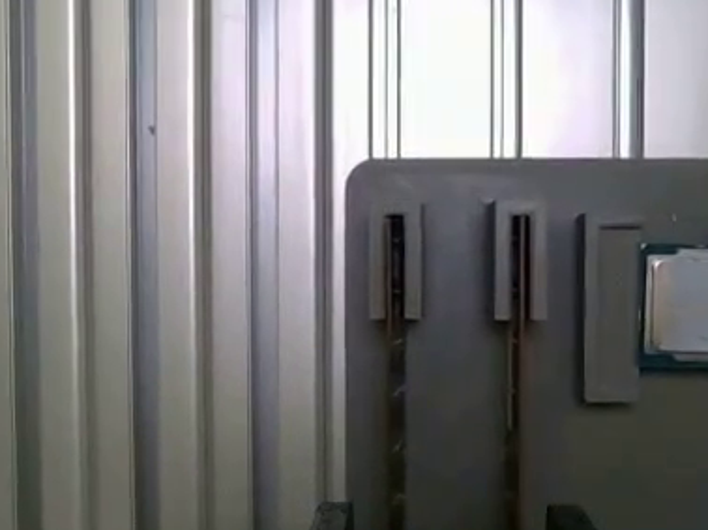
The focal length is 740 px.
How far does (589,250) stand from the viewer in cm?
21.6

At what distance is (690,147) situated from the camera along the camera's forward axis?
23.0cm

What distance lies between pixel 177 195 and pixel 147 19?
5.9cm

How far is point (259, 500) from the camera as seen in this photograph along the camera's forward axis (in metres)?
0.242

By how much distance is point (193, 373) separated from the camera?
24.3 cm

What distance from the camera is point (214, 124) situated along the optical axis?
24.4 cm

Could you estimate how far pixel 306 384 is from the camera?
0.787 feet

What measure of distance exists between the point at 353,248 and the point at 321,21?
74 mm

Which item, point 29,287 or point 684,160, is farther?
point 29,287

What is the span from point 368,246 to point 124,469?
4.28 inches

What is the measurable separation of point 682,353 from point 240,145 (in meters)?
0.152

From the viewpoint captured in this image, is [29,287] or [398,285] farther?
[29,287]

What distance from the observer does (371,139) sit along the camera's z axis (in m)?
0.239

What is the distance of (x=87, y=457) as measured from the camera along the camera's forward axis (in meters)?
0.247

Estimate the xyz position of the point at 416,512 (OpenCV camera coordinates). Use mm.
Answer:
(20, 79, 231)

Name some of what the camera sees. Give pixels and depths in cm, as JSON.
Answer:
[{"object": "holder", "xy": [680, 493], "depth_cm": 22.4}, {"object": "chip", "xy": [699, 306], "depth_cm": 21.2}, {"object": "ram", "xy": [398, 399], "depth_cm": 23.1}]

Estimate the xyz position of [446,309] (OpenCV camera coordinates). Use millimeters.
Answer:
(29, 14, 230)
